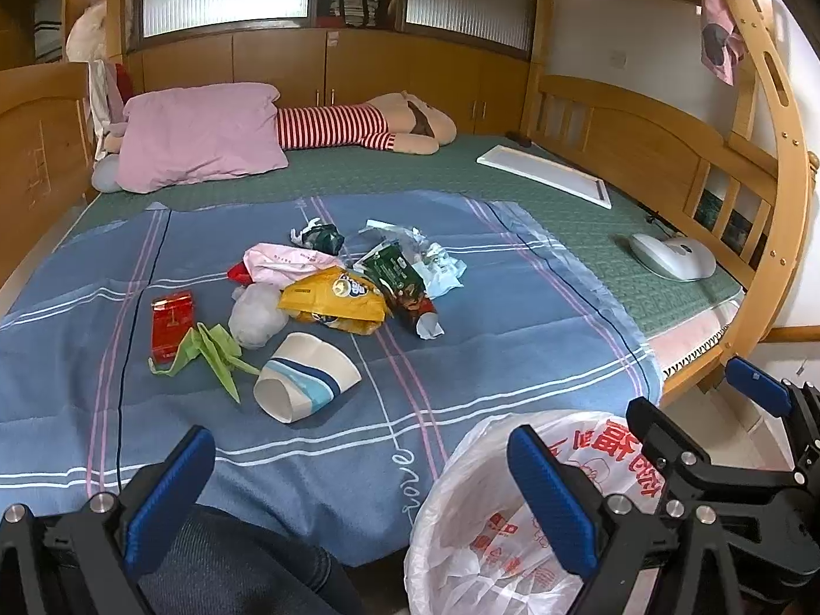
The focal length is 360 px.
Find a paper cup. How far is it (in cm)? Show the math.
Position in the image: (305, 385)
Opposite edges: (275, 419), (333, 345)
Span in pixels = sqrt((333 - 275)**2 + (419 - 345)**2) = 94 px
Physical span ~ 9.3 cm
Depth = focal length * physical span / span in pixels = 360 * 9.3 / 94 = 35.6 cm
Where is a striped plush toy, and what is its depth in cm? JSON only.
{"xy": [369, 122], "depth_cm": 108.5}
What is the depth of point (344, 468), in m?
0.301
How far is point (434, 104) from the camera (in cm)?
140.8
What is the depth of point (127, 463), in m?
0.273
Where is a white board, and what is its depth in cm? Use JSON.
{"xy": [544, 174], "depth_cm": 107.8}
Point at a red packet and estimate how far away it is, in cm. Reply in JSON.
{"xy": [172, 326], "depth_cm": 39.3}
